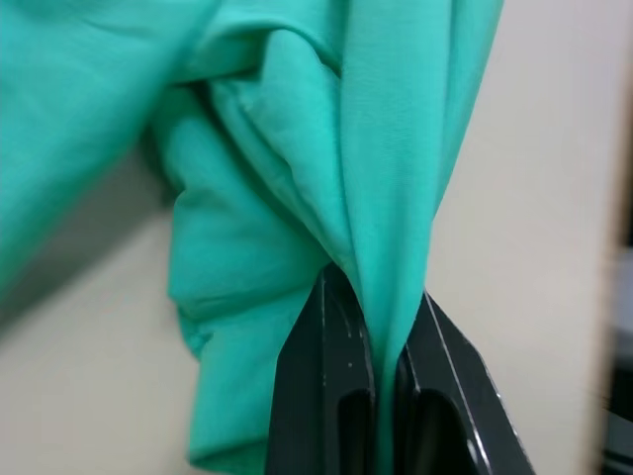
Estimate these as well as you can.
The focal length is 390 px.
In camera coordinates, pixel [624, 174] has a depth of 154 mm.
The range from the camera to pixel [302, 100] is 81 mm.
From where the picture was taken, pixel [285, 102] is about 82 mm away.
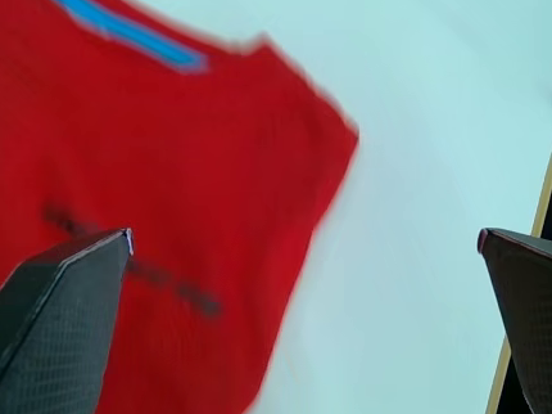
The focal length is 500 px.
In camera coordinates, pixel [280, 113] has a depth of 211 mm.
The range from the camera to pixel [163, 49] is 200 mm.
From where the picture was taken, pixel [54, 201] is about 164 mm away.
